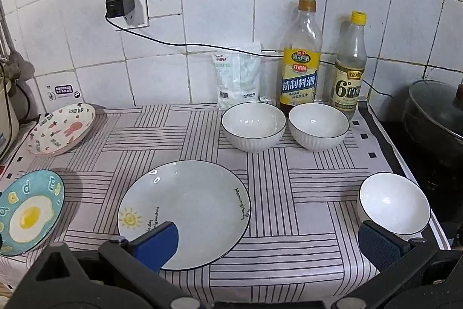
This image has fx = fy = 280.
When adding a border on one side to centre the yellow-labelled oil bottle at column 304, row 36, which side gets the border, right or left?
Right.
Where should a text box go to avoid covering the yellow-labelled oil bottle at column 304, row 36, right or left?
Left.
